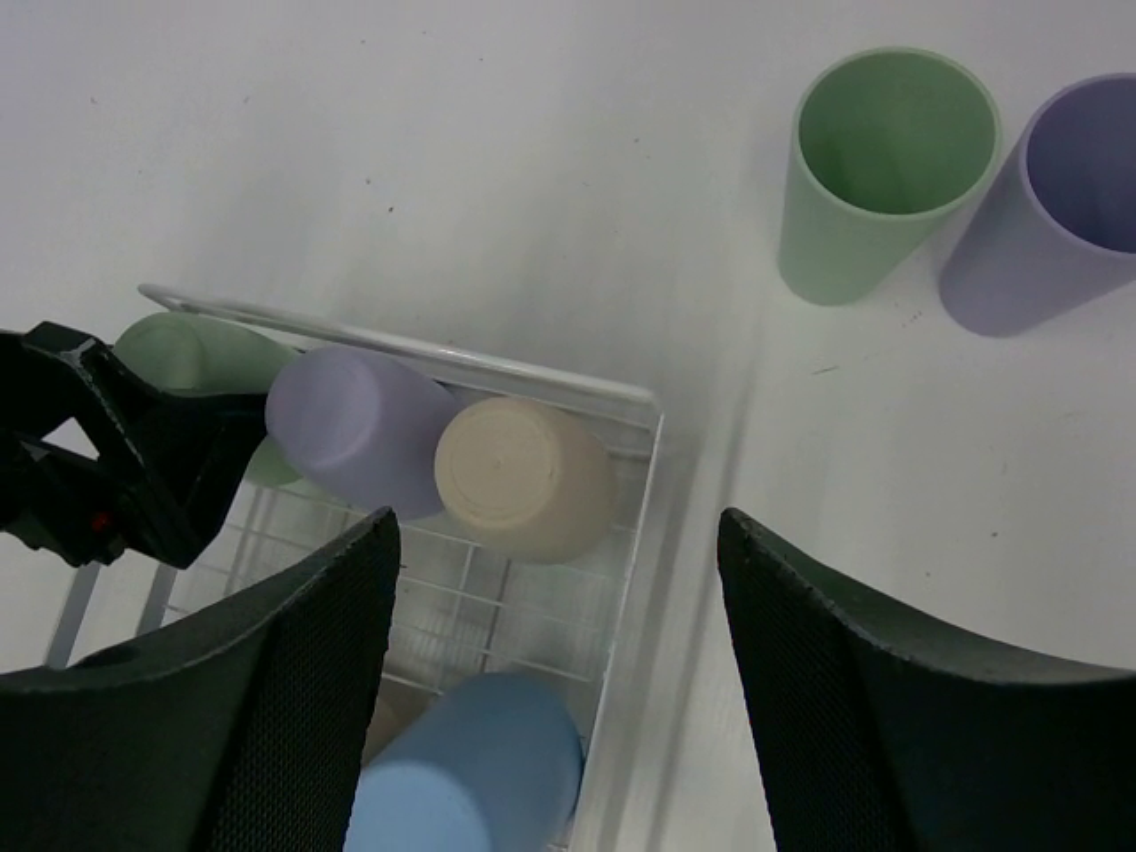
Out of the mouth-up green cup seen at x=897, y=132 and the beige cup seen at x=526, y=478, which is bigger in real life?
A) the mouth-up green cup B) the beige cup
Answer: A
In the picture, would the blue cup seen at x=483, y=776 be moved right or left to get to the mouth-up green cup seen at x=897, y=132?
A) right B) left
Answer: A
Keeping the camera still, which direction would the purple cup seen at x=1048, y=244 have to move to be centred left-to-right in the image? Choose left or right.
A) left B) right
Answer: A
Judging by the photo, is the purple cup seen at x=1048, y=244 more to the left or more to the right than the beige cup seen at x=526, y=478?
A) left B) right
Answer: B
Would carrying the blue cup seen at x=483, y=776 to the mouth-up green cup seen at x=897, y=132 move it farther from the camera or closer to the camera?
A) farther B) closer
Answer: A
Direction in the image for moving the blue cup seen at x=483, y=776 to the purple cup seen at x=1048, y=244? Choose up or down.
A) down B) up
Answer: B
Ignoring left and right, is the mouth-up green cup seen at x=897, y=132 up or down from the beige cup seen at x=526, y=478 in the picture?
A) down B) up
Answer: B
